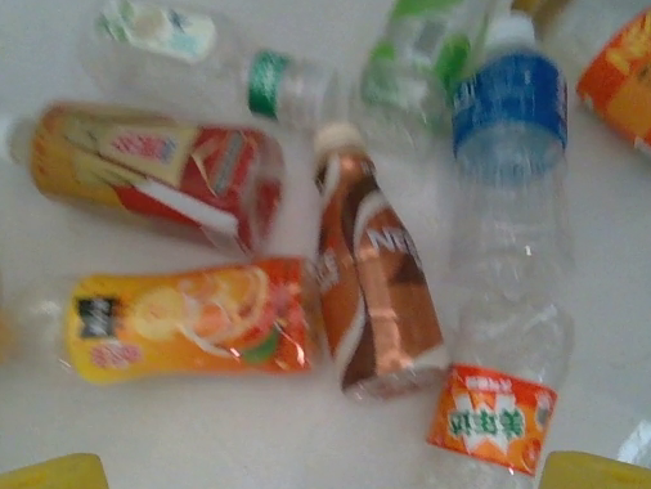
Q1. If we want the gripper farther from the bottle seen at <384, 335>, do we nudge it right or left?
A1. left

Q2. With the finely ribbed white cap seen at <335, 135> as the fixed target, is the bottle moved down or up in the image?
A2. up

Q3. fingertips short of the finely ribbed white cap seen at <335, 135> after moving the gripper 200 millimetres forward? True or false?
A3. true

